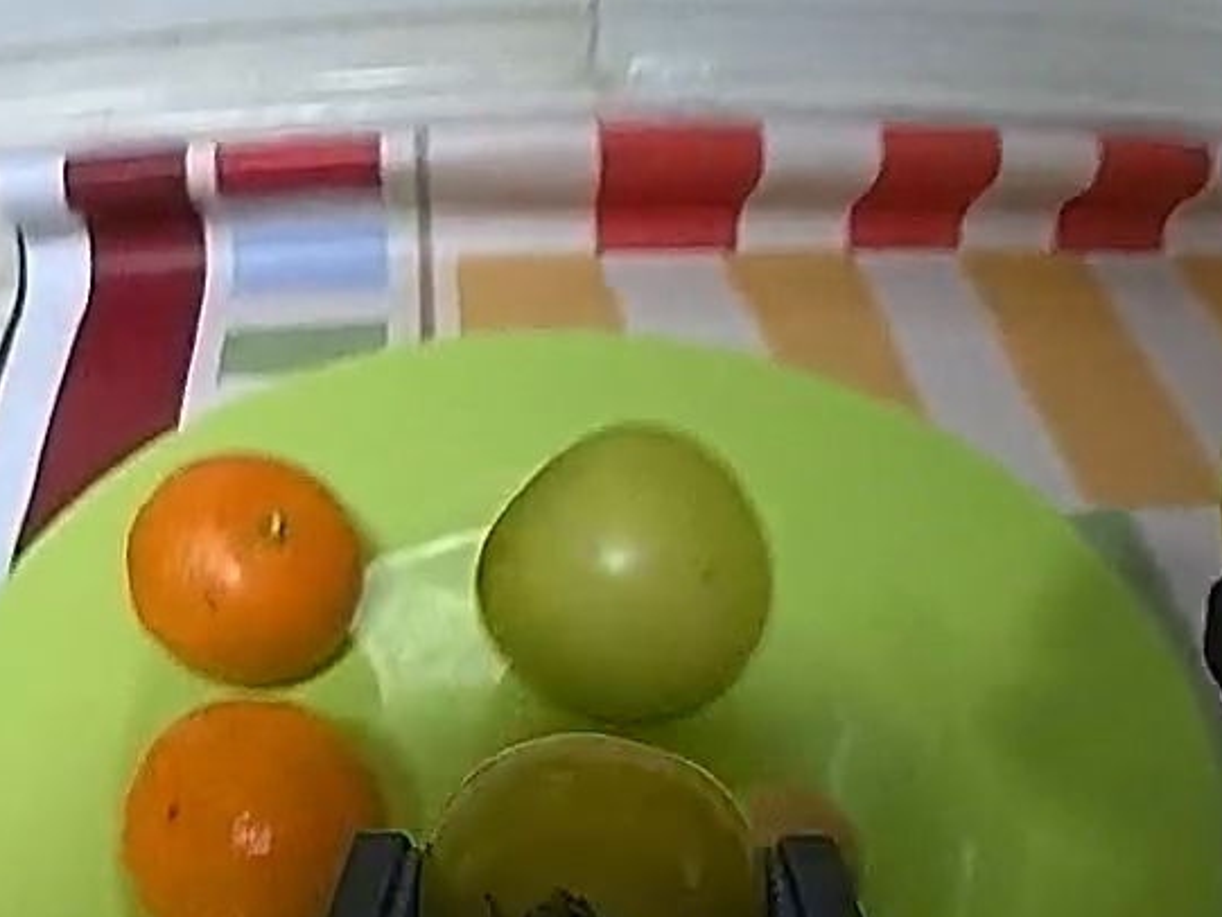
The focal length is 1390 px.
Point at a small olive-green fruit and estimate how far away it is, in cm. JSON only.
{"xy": [590, 897], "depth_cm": 10.9}
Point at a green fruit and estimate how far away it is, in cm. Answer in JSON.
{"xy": [624, 574], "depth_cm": 22.1}
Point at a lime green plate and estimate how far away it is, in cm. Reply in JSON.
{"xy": [970, 796], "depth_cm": 23.1}
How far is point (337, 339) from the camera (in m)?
0.339
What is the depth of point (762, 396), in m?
0.294
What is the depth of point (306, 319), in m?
0.346
